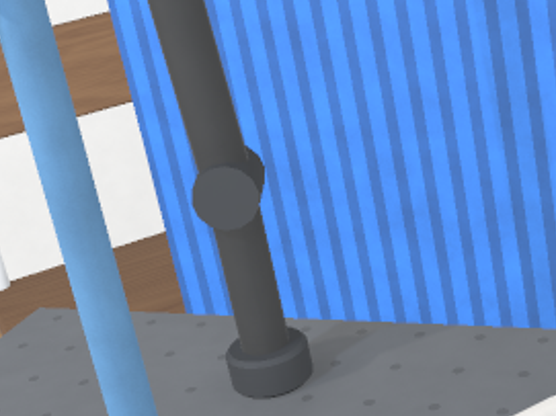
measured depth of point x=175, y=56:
95.4 centimetres
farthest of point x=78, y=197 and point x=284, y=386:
point x=284, y=386
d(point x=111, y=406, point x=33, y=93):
17.5 centimetres
